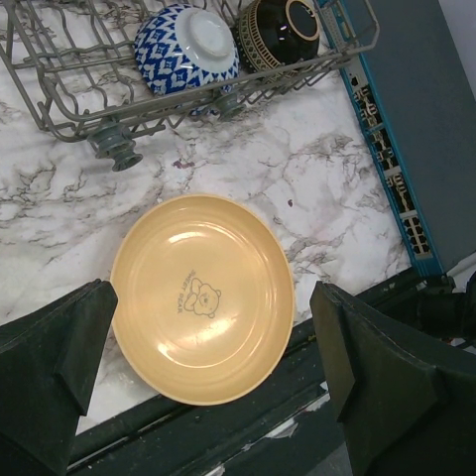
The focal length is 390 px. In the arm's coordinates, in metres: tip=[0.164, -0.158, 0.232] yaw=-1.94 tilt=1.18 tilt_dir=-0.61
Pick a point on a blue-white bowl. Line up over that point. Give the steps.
Blue-white bowl: at (183, 47)
Going straight down, the gripper lands at: (88, 317)
Offset right in the image: about 0.054 m
Offset up in the image: about 0.252 m
Image right, in the arm's axes = (cos(yaw), sin(yaw)) = (cos(-1.94), sin(-1.94)) = (-0.361, -0.933)
Image up, in the arm's axes = (-sin(yaw), cos(yaw)) = (0.933, -0.361)
Move = offset right * image right + offset up * image up = 0.054 * (-0.361, -0.933) + 0.252 * (0.933, -0.361) = (0.216, -0.141) m
Goal = tip + move = (0.164, -0.158) + (0.216, -0.141) = (0.380, -0.299) m
Length of the move = sqrt(0.216^2 + (-0.141)^2) = 0.258 m
Lined up before the move (within 0.02 m)? 0.258 >= 0.02, so no
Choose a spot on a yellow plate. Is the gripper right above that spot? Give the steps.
Yellow plate: at (201, 280)
Going straight down, the gripper lands at: (88, 317)
Offset right in the image: about 0.107 m
Offset up in the image: about 0.040 m
Image right, in the arm's axes = (cos(yaw), sin(yaw)) = (cos(-1.94), sin(-1.94)) = (-0.361, -0.933)
Image up, in the arm's axes = (-sin(yaw), cos(yaw)) = (0.933, -0.361)
Move = offset right * image right + offset up * image up = 0.107 * (-0.361, -0.933) + 0.040 * (0.933, -0.361) = (-0.001, -0.114) m
Goal = tip + move = (0.164, -0.158) + (-0.001, -0.114) = (0.163, -0.272) m
Length of the move = sqrt((-0.001)^2 + (-0.114)^2) = 0.114 m
Lined up (within 0.02 m)? 0.114 >= 0.02, so no
